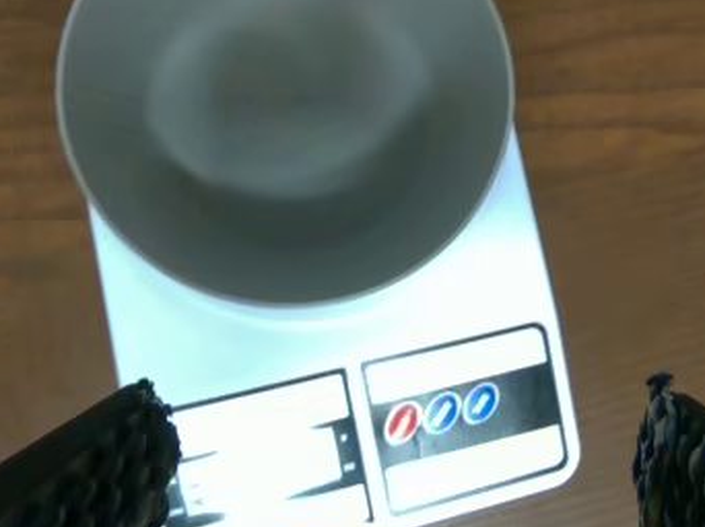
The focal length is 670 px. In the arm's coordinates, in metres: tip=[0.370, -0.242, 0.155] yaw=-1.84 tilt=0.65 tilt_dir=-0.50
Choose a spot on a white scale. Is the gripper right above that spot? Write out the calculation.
White scale: pixel (376, 414)
Where the gripper would land: (338, 361)
Error right in the picture ≈ 0.014 m
Error up in the picture ≈ -0.019 m
Picture right, in the arm's axes = (cos(yaw), sin(yaw)) = (cos(-1.84), sin(-1.84)) = (-0.266, -0.964)
Picture up, in the arm's axes = (-sin(yaw), cos(yaw)) = (0.964, -0.266)
Move = error right × picture right + error up × picture up = 0.014 × (-0.266, -0.964) + (-0.019) × (0.964, -0.266) = (-0.022, -0.008) m
Goal = tip + move = (0.370, -0.242) + (-0.022, -0.008) = (0.348, -0.250) m
Length of the move = √((-0.022)² + (-0.008)²) = 0.023 m
Lined up (within 0.02 m)? 0.023 ≥ 0.02, so no
